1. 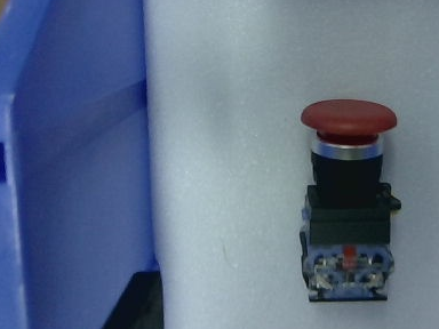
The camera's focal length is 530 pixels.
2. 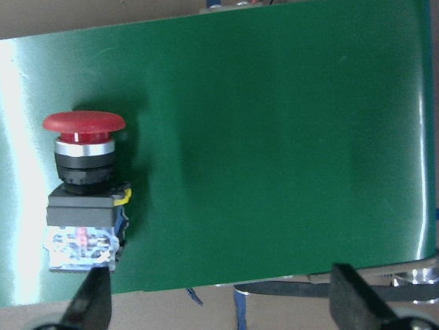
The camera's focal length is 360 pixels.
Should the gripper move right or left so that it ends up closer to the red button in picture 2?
Left
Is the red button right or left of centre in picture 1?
Right
